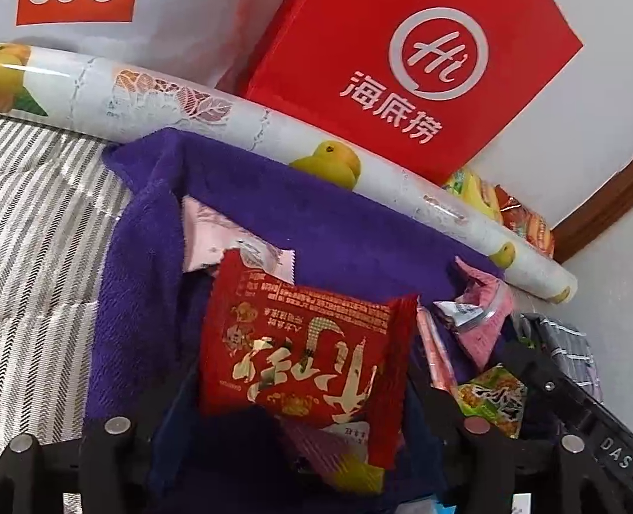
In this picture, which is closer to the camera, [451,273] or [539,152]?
[451,273]

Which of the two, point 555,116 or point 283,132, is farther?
point 555,116

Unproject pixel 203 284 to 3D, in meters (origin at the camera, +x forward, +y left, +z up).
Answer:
(0.176, 0.059, -0.014)

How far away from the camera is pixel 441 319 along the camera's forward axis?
27.8cm

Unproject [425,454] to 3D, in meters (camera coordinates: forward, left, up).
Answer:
(0.074, -0.028, -0.049)

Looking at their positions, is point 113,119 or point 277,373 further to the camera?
point 113,119

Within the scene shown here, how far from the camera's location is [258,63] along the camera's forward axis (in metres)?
0.242

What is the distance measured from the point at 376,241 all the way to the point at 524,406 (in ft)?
0.573

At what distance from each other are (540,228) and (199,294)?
0.573m

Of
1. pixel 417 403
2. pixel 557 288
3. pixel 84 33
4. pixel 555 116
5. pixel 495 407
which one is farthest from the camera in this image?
pixel 557 288

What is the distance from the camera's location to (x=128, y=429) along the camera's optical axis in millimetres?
67

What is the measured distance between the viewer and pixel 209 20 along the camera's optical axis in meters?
0.190

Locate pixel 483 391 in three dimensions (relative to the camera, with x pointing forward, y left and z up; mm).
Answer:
(226, -125, -98)

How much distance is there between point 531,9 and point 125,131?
0.316 metres

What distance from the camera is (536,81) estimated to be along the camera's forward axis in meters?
0.246

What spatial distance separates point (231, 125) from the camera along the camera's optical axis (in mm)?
204

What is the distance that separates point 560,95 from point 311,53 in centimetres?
39.5

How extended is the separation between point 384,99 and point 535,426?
0.943ft

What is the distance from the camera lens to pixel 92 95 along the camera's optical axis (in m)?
0.162

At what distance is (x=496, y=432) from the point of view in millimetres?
69

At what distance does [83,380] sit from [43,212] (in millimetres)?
98

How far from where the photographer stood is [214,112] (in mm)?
197

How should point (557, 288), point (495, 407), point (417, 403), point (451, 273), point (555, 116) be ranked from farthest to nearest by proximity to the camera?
point (557, 288), point (555, 116), point (451, 273), point (495, 407), point (417, 403)
